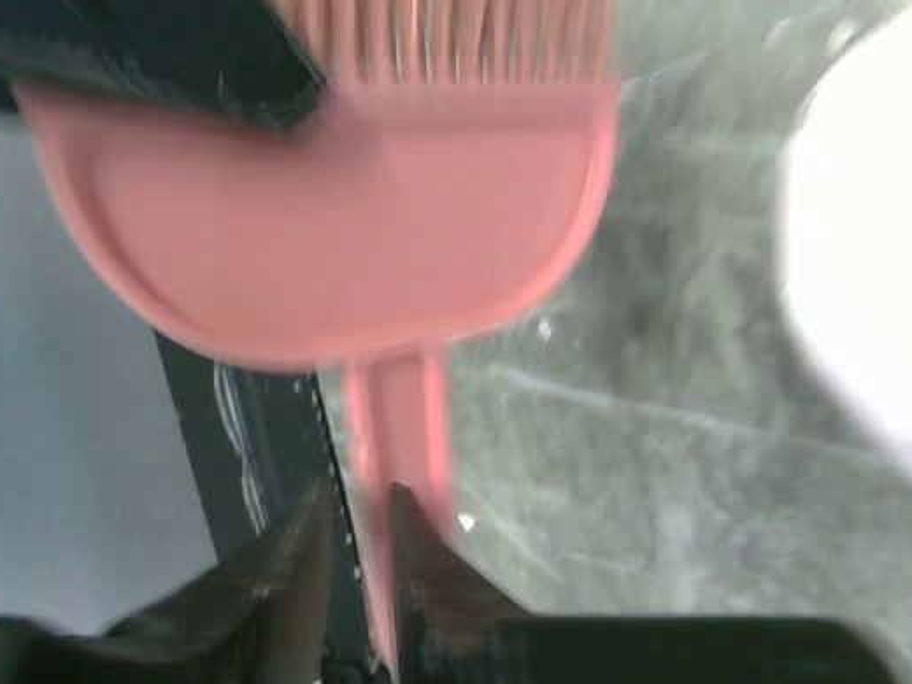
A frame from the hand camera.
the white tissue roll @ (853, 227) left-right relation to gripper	right
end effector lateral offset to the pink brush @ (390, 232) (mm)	7 right
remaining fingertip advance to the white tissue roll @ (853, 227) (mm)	46
